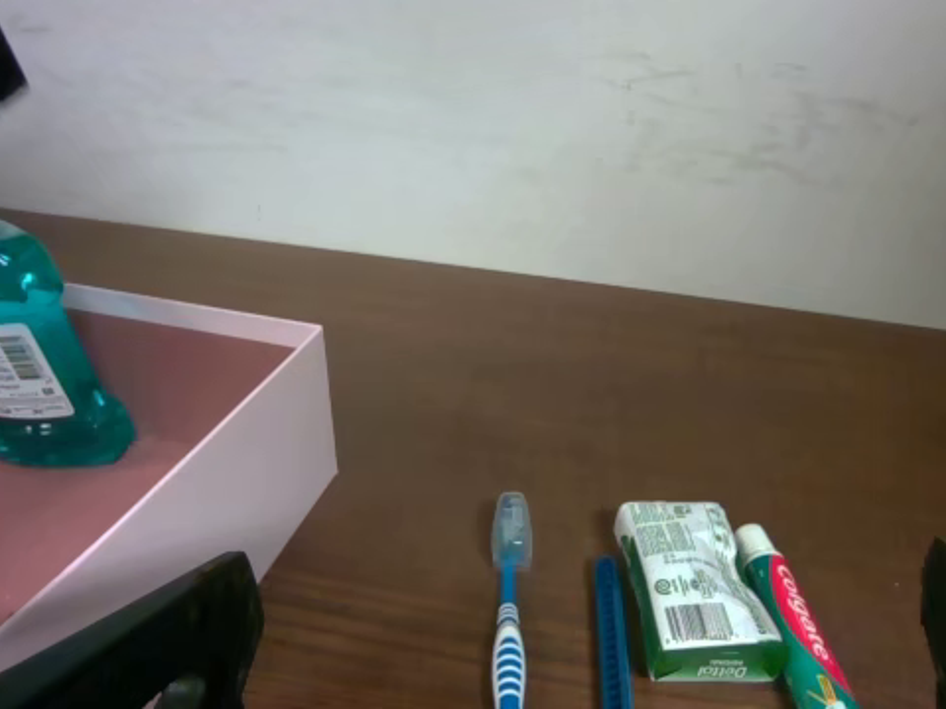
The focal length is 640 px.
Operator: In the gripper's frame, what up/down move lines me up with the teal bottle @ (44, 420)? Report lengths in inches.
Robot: You'd move 3.6 inches down.
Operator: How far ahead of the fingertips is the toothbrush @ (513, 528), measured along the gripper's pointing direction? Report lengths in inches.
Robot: The toothbrush @ (513, 528): 6.7 inches.
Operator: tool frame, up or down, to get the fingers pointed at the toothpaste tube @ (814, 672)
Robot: Go down.
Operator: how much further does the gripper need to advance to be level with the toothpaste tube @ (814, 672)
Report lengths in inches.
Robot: Roughly 4.2 inches.
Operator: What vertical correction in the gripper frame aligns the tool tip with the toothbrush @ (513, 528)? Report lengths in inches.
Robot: Move 5.2 inches down.
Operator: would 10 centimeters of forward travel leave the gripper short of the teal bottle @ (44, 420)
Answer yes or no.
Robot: Yes.
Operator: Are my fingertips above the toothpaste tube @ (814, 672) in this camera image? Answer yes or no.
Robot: Yes.
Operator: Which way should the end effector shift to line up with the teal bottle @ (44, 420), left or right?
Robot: I'm going with left.
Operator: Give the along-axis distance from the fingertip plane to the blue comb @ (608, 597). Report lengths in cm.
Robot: Roughly 14.6 centimeters.
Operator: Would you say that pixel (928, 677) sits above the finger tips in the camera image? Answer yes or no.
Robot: No.
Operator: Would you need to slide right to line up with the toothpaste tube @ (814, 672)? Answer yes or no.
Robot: Yes.
